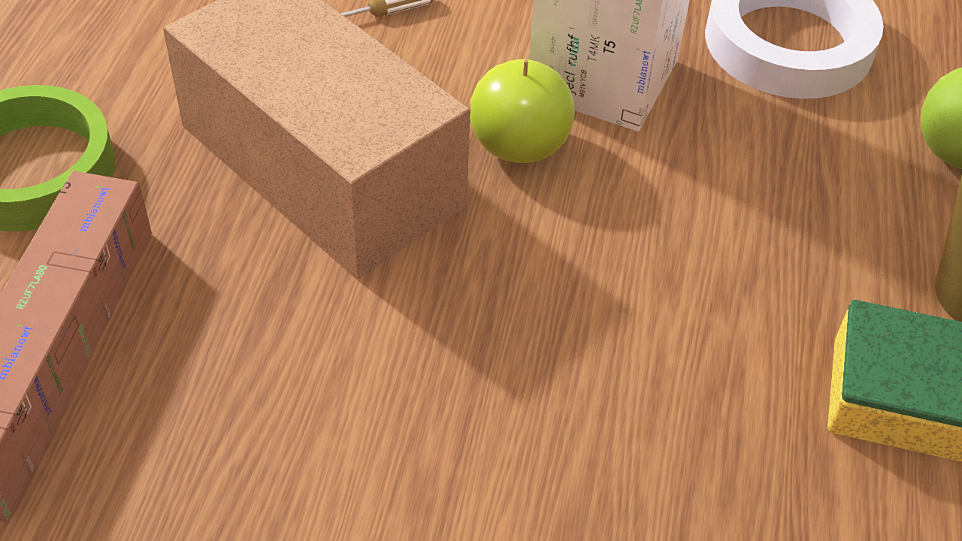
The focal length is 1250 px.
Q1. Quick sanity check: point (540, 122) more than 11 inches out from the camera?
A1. yes

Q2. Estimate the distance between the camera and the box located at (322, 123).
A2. I'd say 25.7 inches.

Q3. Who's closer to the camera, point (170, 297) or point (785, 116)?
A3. The closer one is point (170, 297).

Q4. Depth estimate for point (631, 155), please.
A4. I'd say 29.8 inches.

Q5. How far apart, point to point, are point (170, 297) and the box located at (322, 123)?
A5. My estimate is 5.0 inches.

